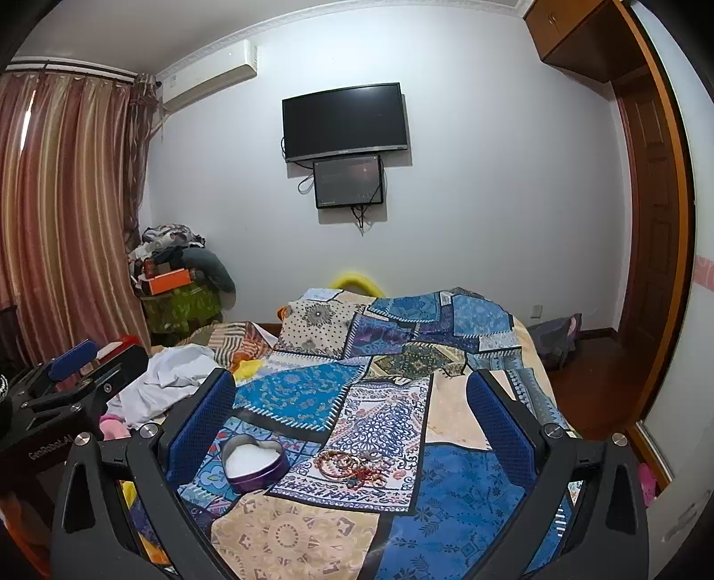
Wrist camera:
A string stretched from the spot at (408, 449) to the spot at (397, 308) would measure 0.7 m.
The camera sees the spot at (139, 154) at a depth of 1.6 m.
distance from the spot at (502, 163) to the spot at (367, 289) is roughly 1.2 m
The z-distance from the camera to the spot at (397, 308) is 1.0 m.
Taking the spot at (485, 315) as the reference, the spot at (502, 163) is farther away by 0.5 m.
From the lens, the spot at (193, 107) is about 1.5 m away.
As far as I can tell, the spot at (367, 289) is 1.7 m from the camera.
The z-distance from the camera to the spot at (408, 449) is 0.3 m.
